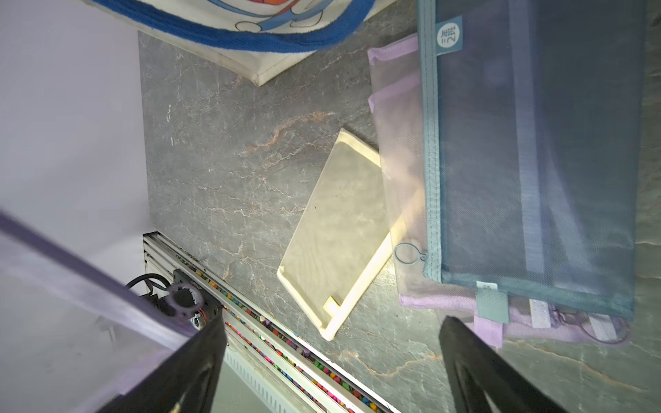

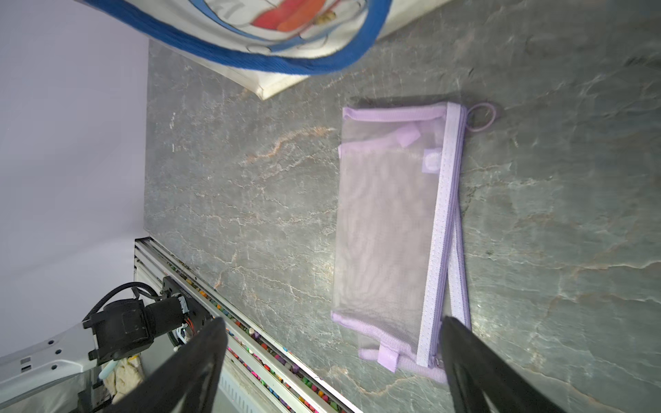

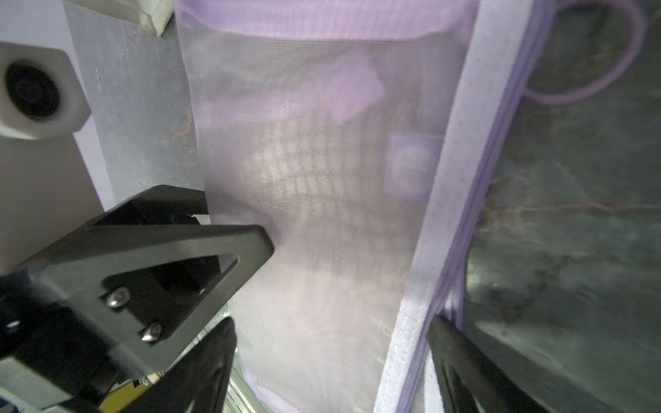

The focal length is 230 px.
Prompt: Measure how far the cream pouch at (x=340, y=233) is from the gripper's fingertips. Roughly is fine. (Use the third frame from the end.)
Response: The fingertips are 181 mm from the cream pouch at (x=340, y=233).

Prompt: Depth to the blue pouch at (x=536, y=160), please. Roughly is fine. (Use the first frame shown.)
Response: Its depth is about 168 mm.

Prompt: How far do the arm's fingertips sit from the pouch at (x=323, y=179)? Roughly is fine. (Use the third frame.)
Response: It measures 61 mm.

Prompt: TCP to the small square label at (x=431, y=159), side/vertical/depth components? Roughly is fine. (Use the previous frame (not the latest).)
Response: 90 mm right, 25 mm up and 145 mm forward in the gripper frame.

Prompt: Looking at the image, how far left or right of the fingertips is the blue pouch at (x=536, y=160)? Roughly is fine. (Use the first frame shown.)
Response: Should be 147 mm right.

